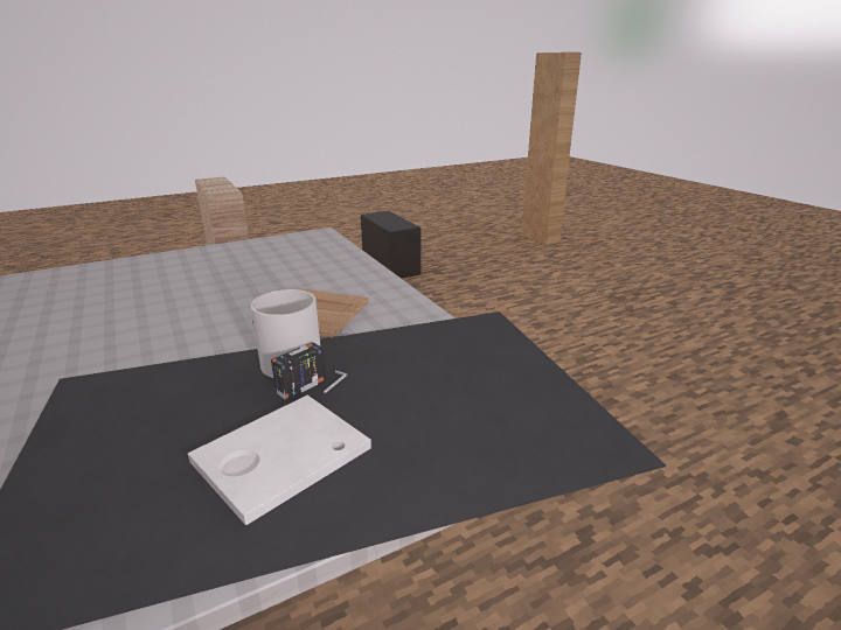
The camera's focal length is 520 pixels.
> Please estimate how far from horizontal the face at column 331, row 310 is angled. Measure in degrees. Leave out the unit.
5
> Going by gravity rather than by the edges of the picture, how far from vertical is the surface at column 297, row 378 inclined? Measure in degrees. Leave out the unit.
0
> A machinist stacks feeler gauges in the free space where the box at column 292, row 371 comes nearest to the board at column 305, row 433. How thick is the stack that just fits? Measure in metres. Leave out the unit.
0.03
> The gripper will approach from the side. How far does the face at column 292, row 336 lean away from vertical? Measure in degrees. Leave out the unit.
0
